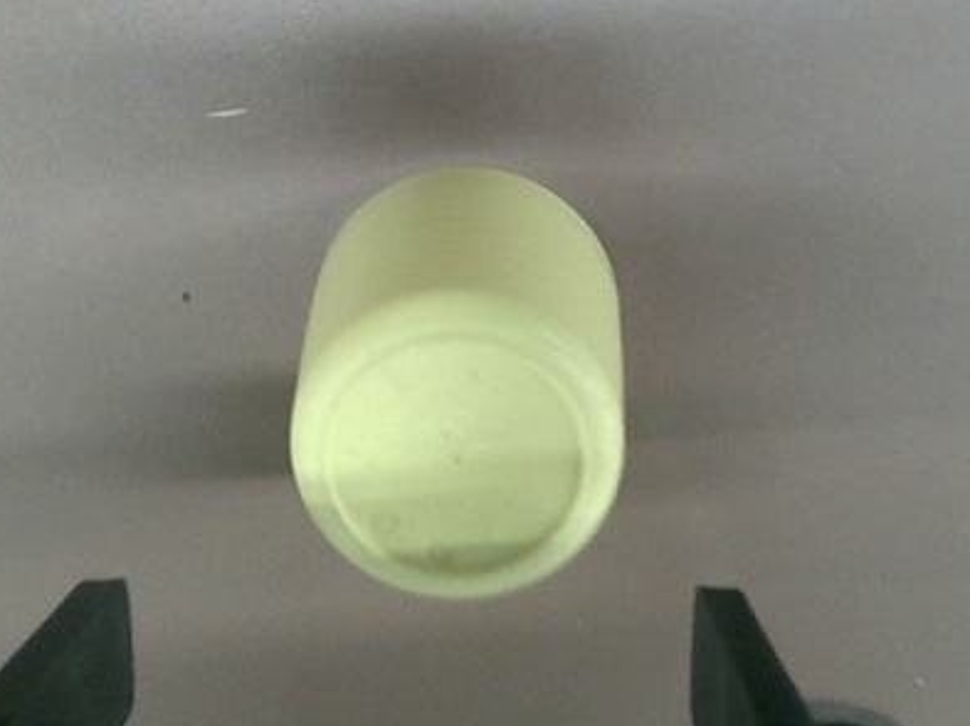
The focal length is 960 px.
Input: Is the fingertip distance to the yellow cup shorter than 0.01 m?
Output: no
